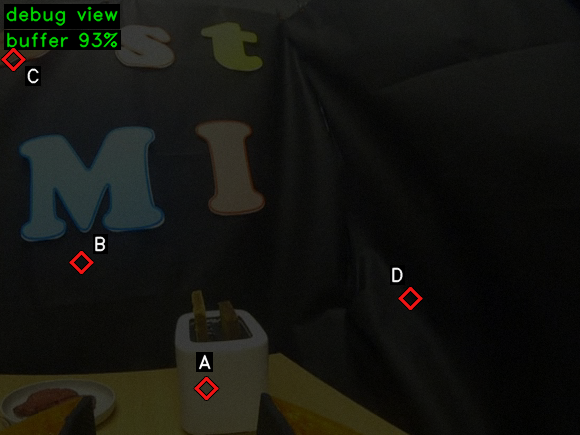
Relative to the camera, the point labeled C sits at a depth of 639 mm.
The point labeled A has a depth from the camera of 349 mm.
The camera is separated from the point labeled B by 655 mm.
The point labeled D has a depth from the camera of 775 mm.
